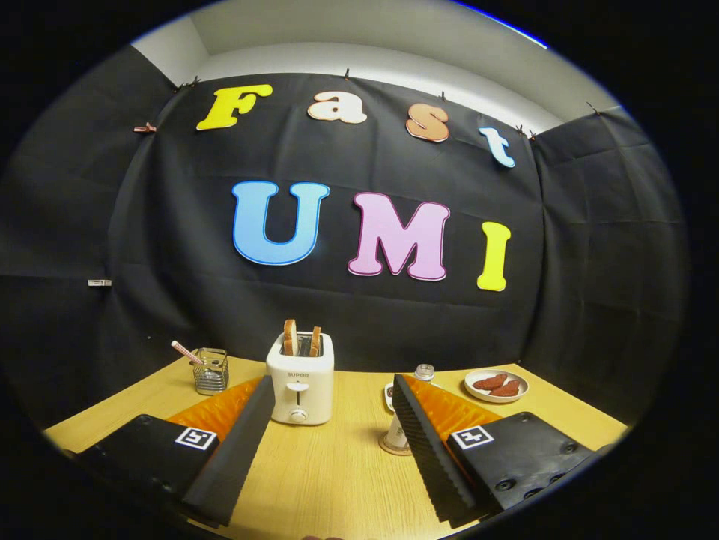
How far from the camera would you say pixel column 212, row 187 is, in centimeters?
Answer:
Looks like 66.4 cm.
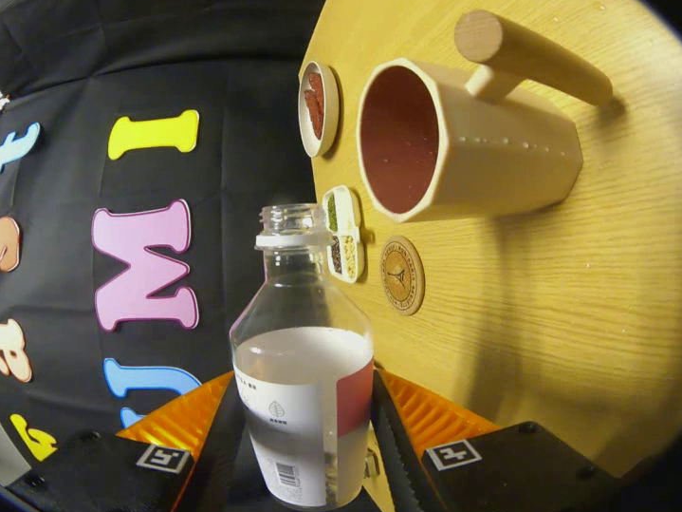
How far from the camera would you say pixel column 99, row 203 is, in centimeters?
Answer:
Looks like 65.3 cm.
